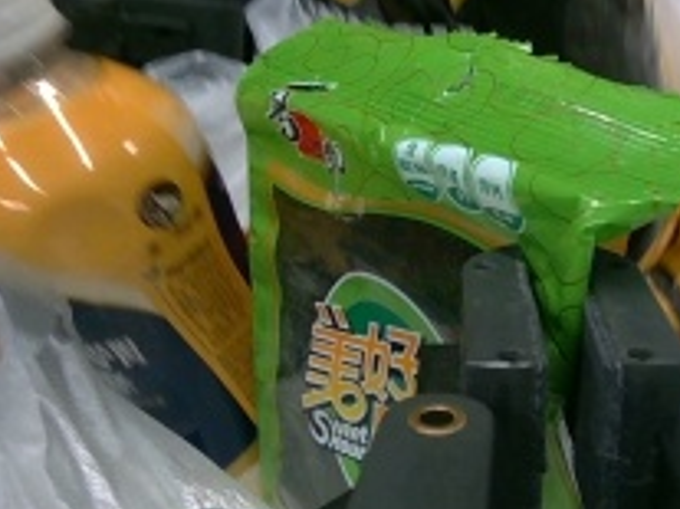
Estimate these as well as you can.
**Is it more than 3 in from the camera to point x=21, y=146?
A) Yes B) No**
A

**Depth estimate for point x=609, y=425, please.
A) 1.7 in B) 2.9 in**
B

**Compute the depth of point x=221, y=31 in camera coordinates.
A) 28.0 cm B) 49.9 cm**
A

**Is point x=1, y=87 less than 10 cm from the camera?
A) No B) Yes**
A

